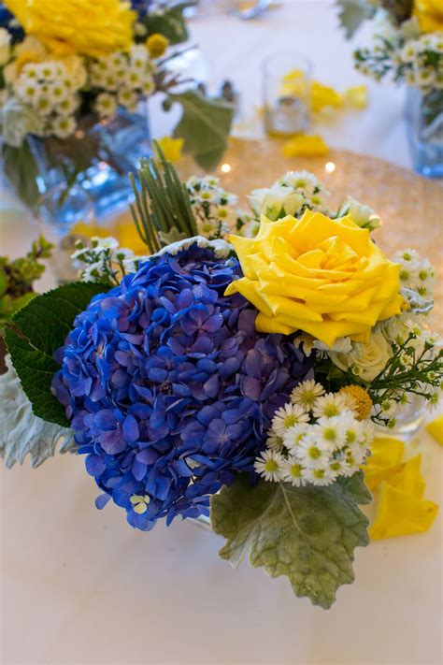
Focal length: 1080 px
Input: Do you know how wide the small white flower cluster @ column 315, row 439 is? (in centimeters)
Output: 5.7
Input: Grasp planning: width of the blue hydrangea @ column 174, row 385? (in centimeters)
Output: 15.0
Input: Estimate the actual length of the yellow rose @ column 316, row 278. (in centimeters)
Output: 8.7
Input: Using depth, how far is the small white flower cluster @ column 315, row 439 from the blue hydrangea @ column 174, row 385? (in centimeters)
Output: 7.8
